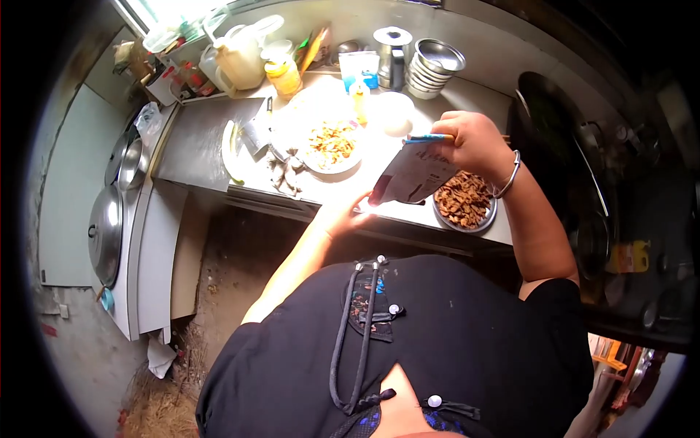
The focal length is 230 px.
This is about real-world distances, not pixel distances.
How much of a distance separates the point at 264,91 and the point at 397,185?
0.719 metres

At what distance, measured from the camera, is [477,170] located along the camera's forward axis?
9.86 inches

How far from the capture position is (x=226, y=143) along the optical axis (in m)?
0.662

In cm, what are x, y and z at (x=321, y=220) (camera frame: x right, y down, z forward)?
(-9.0, -1.2, 43.3)

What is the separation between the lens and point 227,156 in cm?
65.9

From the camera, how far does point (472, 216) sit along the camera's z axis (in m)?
0.591

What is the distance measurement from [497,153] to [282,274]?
0.366 meters

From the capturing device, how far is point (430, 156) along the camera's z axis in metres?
0.323

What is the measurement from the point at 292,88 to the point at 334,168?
0.354 meters

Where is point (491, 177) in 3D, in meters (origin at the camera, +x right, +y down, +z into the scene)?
(0.154, -0.061, 0.245)

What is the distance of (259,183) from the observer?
0.638 meters

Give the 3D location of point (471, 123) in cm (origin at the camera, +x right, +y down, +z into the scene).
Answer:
(12.4, -12.2, 22.8)

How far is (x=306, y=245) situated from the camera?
1.274 ft

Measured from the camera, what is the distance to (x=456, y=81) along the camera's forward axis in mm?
735

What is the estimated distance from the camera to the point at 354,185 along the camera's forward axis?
0.647 meters

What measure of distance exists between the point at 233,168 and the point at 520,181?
0.789m
